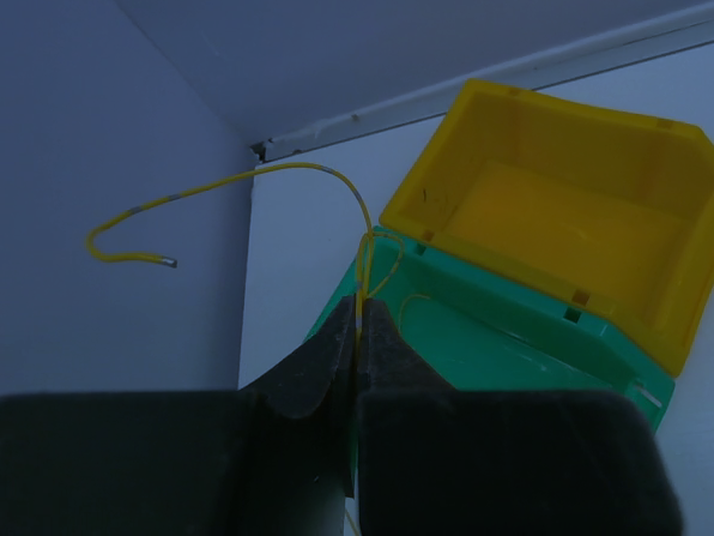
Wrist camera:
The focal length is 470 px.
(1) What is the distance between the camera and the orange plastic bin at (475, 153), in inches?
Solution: about 13.5 inches
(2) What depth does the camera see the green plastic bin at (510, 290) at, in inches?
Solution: about 9.6 inches
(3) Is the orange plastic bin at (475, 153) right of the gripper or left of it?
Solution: right
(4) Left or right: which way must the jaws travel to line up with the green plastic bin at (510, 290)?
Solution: right
